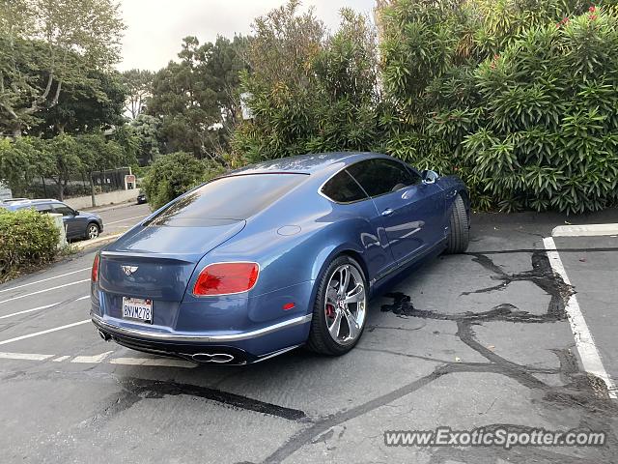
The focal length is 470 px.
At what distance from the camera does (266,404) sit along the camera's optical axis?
9.91 ft

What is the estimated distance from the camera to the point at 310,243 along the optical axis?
329 centimetres

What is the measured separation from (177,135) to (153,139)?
7.61 meters

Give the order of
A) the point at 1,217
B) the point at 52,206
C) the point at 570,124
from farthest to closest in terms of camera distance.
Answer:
the point at 52,206 > the point at 1,217 > the point at 570,124

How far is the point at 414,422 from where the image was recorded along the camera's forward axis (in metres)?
2.65

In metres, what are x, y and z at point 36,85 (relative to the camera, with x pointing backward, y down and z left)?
(-33.28, -10.26, 19.13)

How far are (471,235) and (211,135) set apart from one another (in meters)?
33.2

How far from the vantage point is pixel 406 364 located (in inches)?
131

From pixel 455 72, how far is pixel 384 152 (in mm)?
1633

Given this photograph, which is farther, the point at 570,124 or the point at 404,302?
the point at 570,124

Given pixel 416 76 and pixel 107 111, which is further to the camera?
pixel 107 111

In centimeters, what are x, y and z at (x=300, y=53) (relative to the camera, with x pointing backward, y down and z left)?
(-1047, -393, 18)

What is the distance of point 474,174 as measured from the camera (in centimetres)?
747

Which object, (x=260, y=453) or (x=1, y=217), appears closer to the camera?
(x=260, y=453)

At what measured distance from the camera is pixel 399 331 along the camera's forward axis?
390cm

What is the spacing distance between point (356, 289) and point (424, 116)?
508cm

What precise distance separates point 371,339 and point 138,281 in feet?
6.03

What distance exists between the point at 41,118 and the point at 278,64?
31.2 meters

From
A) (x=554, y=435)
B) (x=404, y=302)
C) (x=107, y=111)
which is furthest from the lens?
(x=107, y=111)

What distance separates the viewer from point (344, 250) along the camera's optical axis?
11.6 feet

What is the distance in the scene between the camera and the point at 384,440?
8.32 feet

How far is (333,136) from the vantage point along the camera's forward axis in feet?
27.4

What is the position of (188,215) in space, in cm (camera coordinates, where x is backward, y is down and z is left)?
(-375, -13, 95)
